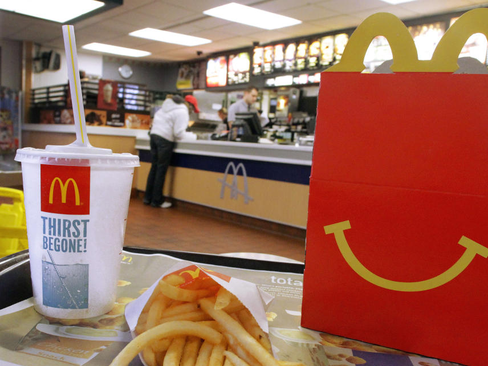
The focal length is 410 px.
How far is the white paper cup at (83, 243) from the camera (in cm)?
75.4
